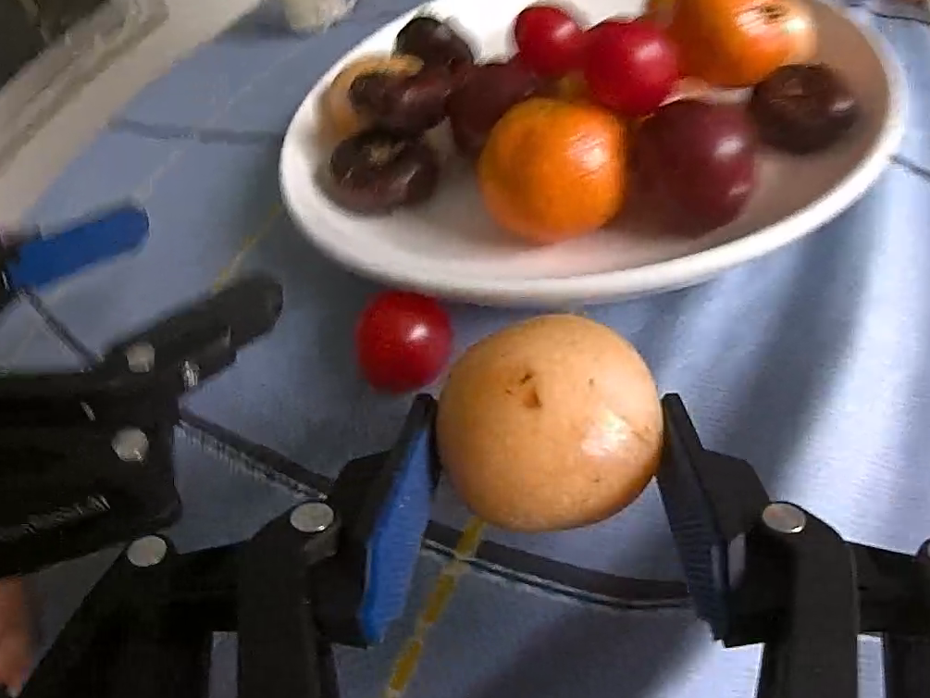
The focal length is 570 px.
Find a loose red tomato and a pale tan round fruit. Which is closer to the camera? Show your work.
Loose red tomato: pixel (401, 340), depth ≈ 15.4 cm
Pale tan round fruit: pixel (549, 422), depth ≈ 9.5 cm
Comparison: 9.5 < 15.4
Closer to the camera: pale tan round fruit
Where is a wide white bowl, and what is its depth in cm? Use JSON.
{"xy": [314, 214], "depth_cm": 18.6}
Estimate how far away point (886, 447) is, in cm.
12.5
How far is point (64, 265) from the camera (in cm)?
14.6
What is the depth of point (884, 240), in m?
0.169
